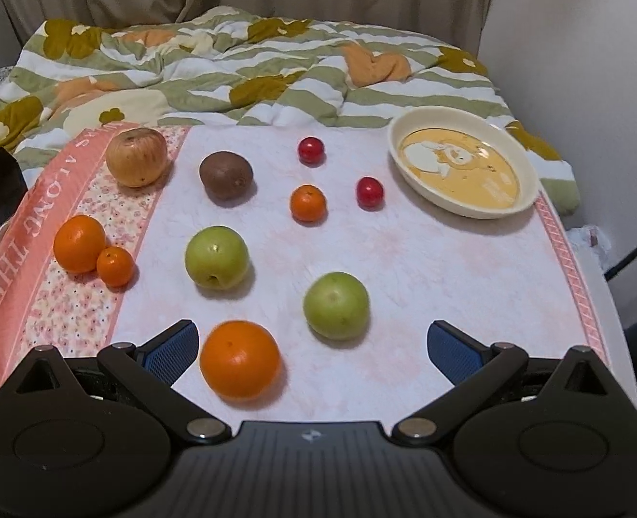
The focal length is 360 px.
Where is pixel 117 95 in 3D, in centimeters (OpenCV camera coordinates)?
(-50.5, -40.4, 73.3)

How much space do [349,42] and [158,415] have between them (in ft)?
3.870

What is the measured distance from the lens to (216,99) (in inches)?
30.85

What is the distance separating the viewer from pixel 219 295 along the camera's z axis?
12.04 inches

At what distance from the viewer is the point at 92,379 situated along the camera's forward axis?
7.7 centimetres

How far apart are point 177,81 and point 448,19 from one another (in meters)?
1.176

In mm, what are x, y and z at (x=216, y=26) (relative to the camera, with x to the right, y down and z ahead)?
(-357, -813, 1039)

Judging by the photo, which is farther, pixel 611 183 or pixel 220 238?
pixel 611 183

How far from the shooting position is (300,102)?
0.724 metres

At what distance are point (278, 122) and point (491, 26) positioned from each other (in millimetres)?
1055

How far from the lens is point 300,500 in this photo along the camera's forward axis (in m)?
0.043

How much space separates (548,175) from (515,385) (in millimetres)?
667

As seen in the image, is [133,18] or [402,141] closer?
[402,141]

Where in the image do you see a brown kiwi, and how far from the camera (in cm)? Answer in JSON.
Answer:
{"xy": [225, 175], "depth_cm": 34.5}

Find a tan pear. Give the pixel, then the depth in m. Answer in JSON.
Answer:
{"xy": [136, 157], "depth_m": 0.333}

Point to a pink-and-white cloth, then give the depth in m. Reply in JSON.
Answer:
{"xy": [425, 255], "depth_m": 0.344}

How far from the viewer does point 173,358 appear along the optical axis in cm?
10.9

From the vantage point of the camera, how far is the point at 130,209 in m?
0.356

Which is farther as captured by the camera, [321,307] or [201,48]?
[201,48]

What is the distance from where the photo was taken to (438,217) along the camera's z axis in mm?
372

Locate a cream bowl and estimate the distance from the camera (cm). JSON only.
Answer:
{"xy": [464, 125], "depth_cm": 45.3}
